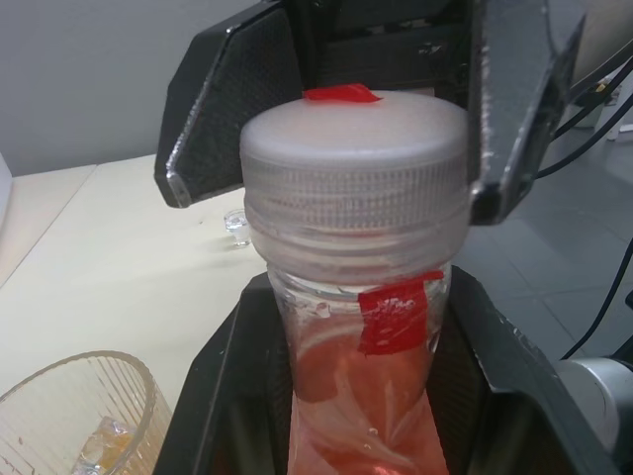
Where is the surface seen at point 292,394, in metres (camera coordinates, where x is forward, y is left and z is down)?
(0.071, 0.005, 0.029)

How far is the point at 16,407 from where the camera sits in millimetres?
151

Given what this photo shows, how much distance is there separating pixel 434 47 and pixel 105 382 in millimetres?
176

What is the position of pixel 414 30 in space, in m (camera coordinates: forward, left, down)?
(0.090, -0.023, -0.047)

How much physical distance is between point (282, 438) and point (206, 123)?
0.05 m

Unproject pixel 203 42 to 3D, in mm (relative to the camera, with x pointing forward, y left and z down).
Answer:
(68, 20, -34)

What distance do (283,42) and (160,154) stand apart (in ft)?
0.14

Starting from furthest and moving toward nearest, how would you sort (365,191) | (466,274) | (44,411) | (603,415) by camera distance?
1. (603,415)
2. (44,411)
3. (466,274)
4. (365,191)

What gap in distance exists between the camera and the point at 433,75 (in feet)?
0.31

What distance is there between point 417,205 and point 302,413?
4.7cm

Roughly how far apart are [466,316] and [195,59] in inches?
2.42

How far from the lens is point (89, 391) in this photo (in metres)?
0.16

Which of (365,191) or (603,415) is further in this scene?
(603,415)

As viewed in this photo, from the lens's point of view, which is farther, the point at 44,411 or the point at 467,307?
the point at 44,411

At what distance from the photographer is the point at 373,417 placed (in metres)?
0.07

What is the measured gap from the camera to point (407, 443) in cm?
7.3

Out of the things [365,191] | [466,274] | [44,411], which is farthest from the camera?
[44,411]

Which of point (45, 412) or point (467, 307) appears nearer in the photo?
point (467, 307)

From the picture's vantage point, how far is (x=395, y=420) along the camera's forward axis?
6.9 centimetres

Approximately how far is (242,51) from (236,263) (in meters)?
0.30

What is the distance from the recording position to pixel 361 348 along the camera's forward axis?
0.06m

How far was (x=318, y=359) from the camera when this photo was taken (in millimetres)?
65

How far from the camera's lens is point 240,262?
361 millimetres
